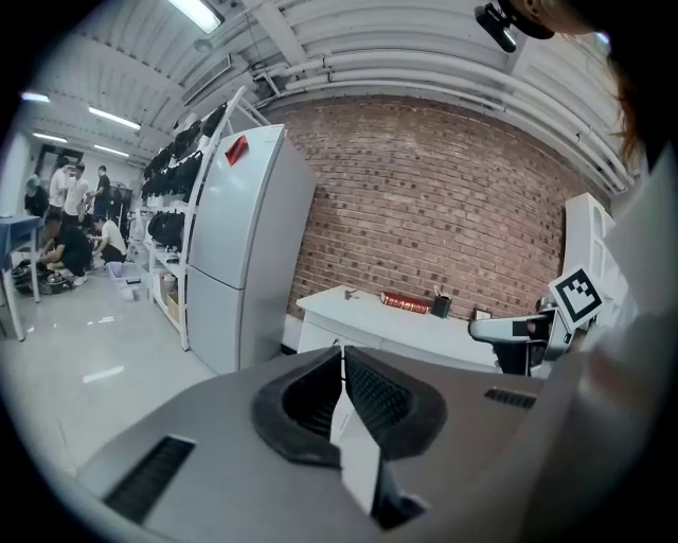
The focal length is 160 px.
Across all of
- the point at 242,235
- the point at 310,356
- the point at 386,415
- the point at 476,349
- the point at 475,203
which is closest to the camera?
the point at 386,415

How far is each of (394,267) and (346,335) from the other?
644 mm

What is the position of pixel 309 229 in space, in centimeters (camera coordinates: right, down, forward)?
(-23.5, -31.3, 123.4)

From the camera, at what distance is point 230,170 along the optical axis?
2.240 ft

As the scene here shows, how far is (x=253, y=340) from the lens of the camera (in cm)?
88.2

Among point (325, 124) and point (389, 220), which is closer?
point (389, 220)

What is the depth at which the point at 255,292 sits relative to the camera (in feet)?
2.70

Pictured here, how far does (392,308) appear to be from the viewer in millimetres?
836

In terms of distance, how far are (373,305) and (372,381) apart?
0.77 meters

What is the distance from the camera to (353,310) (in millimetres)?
672

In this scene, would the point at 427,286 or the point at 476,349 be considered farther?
the point at 427,286

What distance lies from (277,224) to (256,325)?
0.62 metres

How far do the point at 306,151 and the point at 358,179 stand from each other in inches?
23.85

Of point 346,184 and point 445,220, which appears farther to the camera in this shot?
point 346,184

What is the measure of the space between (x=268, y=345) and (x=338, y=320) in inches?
33.09

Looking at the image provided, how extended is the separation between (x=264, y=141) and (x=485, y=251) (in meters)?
1.48

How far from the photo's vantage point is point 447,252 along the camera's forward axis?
94.9 centimetres

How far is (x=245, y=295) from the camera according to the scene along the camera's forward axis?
2.443 ft

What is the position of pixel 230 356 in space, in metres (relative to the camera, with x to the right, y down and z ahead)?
(-0.624, 0.503, 0.743)

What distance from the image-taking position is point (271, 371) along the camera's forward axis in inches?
2.73

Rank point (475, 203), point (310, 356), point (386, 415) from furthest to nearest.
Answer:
1. point (475, 203)
2. point (310, 356)
3. point (386, 415)

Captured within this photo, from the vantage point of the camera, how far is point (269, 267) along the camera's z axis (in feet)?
2.94

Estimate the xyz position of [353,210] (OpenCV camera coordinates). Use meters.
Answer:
(0.101, -0.431, 1.132)
